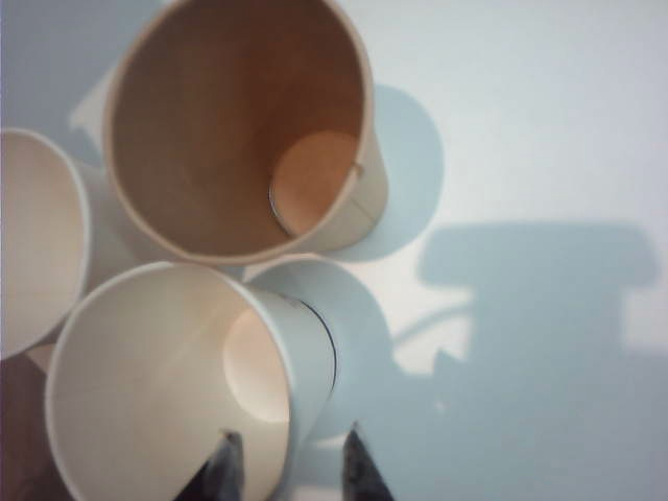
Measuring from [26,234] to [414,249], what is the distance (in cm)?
15.4

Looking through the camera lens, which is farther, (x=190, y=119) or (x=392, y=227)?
(x=392, y=227)

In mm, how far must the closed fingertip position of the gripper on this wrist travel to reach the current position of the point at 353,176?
57

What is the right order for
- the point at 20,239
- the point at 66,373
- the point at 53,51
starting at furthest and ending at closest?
the point at 53,51 > the point at 20,239 > the point at 66,373

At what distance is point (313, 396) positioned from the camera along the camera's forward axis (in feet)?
0.466

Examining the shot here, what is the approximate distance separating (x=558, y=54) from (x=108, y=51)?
0.706 ft

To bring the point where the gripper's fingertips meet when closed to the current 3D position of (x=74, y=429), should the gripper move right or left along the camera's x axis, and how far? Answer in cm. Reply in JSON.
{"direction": "left", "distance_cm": 6.6}

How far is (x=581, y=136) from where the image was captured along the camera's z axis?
0.186m

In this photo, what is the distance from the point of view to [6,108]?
258mm

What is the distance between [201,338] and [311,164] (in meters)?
0.088

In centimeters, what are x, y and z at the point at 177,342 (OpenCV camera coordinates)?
(-6.1, 3.6, 18.0)

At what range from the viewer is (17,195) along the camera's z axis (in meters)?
0.174

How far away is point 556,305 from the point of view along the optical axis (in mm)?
182

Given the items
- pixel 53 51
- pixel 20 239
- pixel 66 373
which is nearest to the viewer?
pixel 66 373

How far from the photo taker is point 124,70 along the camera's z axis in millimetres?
129

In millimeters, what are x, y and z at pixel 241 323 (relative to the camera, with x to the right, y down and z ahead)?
(-44, 33, 214)

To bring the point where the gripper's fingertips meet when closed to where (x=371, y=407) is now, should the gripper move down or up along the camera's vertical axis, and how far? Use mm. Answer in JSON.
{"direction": "down", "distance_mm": 28}

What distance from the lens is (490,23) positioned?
0.199 meters

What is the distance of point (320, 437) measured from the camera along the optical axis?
20.0cm

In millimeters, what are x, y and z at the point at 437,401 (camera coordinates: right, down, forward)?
(39, 61, 190)

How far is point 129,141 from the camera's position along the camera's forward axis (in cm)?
13.3

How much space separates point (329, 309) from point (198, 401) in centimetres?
6.3

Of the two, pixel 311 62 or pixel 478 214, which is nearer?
pixel 311 62

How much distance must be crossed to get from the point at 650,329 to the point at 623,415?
3.3 cm

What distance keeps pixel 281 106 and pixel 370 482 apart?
0.460 feet

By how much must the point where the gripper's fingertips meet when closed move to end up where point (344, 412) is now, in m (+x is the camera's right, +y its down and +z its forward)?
(0.011, 0.031, 0.103)

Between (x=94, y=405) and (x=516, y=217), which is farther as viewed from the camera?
(x=516, y=217)
